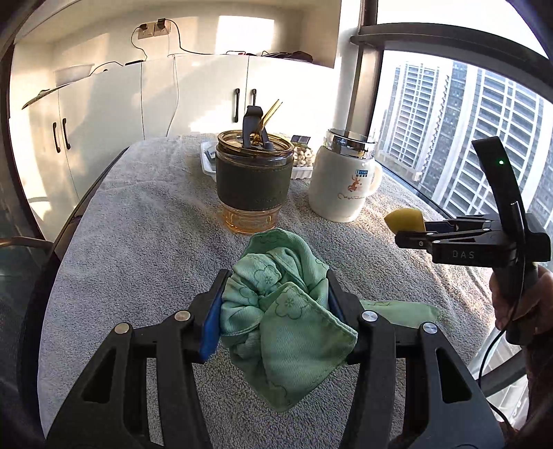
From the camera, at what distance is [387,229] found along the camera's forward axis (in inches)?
11.76

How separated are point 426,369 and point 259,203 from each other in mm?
204

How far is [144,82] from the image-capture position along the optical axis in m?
0.51

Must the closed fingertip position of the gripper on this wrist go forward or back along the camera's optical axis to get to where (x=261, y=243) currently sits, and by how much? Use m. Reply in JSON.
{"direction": "back", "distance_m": 0.019}

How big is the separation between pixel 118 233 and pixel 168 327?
0.24 metres

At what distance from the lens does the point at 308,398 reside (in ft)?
0.38

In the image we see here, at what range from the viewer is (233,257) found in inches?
8.83

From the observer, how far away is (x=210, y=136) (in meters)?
0.61

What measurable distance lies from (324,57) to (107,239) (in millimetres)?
1019

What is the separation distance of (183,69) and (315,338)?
794 mm

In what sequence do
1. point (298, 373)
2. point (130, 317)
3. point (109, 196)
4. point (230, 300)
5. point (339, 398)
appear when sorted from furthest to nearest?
point (109, 196) > point (130, 317) > point (339, 398) > point (230, 300) > point (298, 373)

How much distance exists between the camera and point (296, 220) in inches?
11.40

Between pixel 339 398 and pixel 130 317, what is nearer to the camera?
pixel 339 398

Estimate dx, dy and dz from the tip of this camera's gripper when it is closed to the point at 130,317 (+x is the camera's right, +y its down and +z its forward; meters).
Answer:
(-0.131, 0.053, 0.016)

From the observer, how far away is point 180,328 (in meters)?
0.07

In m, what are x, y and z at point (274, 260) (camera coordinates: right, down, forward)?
(0.000, 0.019, 0.103)

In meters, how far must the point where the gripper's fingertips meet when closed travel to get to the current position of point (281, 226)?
0.15

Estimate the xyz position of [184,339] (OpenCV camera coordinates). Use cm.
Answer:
(-3.3, 4.3, 6.4)

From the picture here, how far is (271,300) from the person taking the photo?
90mm

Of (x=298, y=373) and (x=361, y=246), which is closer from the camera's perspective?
(x=298, y=373)

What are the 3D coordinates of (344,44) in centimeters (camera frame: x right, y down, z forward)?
(29.7, -75.0, 63.2)

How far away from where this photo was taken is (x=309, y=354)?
2.70 inches

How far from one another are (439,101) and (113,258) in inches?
53.16

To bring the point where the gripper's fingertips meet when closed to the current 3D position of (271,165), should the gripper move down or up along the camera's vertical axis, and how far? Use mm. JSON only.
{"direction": "up", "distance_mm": 89}

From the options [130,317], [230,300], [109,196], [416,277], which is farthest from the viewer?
[109,196]

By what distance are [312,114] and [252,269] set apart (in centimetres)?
86.0

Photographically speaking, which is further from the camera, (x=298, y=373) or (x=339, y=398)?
(x=339, y=398)
